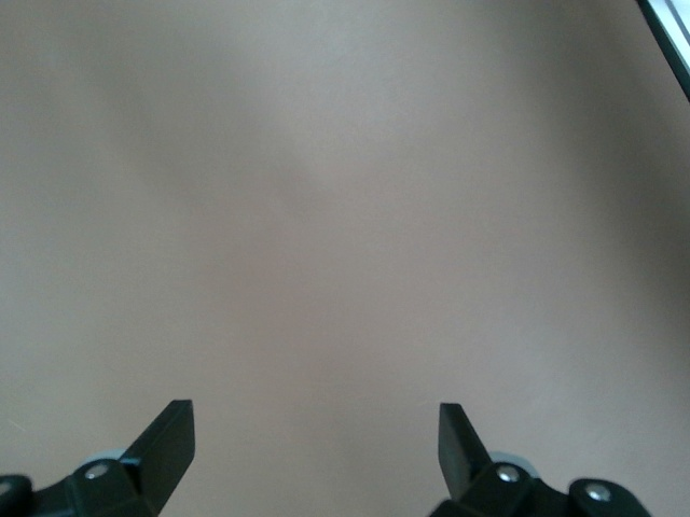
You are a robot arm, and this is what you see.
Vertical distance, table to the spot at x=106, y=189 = 0.0 centimetres
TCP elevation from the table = 26.9 centimetres
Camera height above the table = 42.6 centimetres
